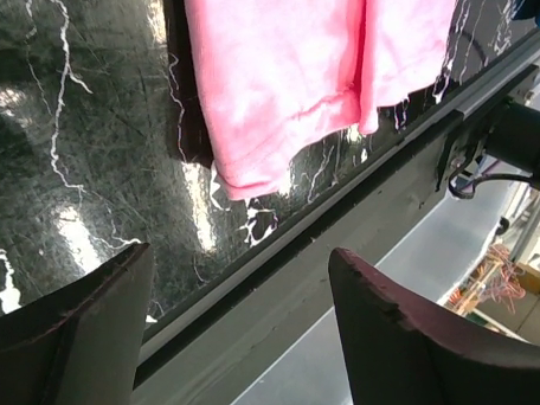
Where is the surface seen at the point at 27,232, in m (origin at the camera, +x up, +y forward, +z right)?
(-0.011, 0.168, -0.091)

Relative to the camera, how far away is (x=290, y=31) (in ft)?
0.67

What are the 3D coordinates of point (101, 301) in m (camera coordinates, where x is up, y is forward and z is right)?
(-0.021, 0.097, -0.036)

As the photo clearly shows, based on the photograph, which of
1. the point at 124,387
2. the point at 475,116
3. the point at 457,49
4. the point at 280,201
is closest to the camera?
the point at 124,387

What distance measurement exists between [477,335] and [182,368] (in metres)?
0.26

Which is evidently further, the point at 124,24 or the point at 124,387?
the point at 124,24

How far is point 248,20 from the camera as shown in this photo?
0.18 metres

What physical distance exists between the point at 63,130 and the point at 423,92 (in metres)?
0.29

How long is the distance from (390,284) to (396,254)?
1.400 feet

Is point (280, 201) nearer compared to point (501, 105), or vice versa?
point (280, 201)

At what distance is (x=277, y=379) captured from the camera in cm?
44.3

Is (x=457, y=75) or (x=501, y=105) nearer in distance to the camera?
(x=457, y=75)

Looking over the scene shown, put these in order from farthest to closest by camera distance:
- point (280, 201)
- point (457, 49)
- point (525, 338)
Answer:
point (525, 338), point (457, 49), point (280, 201)

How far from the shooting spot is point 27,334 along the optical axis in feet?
0.24

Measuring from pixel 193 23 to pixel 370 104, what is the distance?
143mm

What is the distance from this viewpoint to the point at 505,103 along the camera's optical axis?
1.640 ft

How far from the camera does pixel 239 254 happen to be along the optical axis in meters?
0.29

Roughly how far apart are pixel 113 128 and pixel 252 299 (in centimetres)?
18.8

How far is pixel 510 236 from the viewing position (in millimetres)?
1408

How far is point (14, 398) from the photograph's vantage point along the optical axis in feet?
0.20

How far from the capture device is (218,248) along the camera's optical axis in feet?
0.87

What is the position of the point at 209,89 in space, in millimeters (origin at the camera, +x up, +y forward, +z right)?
(45, 182, -24)

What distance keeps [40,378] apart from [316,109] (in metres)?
0.21
